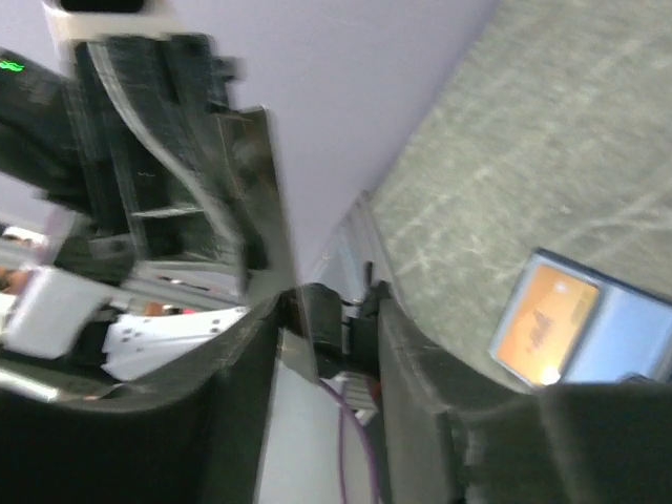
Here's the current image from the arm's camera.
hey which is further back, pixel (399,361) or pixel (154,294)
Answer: pixel (154,294)
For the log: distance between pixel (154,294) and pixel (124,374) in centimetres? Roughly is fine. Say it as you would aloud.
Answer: twenty centimetres
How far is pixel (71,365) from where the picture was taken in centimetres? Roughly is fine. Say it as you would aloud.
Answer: forty-eight centimetres
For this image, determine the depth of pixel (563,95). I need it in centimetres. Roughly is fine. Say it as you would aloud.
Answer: forty-three centimetres
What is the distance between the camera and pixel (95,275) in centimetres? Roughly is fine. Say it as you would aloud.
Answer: thirty-six centimetres
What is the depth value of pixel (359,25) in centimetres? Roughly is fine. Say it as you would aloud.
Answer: fifty-eight centimetres
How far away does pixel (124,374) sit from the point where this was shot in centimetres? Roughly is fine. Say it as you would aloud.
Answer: forty-eight centimetres
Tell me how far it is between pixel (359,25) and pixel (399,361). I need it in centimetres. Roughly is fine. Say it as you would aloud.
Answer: fifty-eight centimetres
